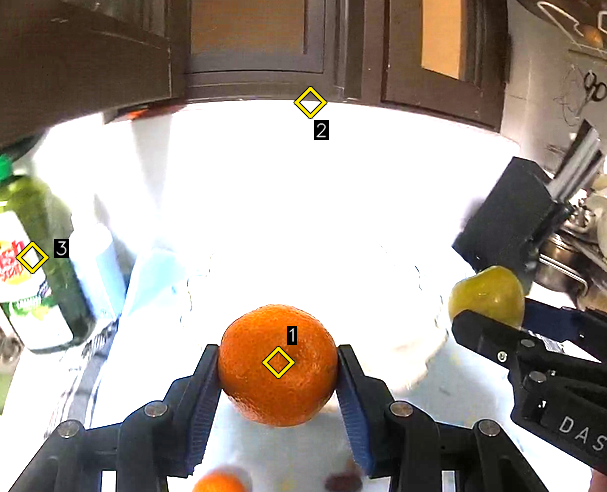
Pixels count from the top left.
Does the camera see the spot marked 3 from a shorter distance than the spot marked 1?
no
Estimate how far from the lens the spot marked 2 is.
The spot marked 2 sits about 41 cm away.
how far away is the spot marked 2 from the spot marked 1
My estimate is 40 cm.
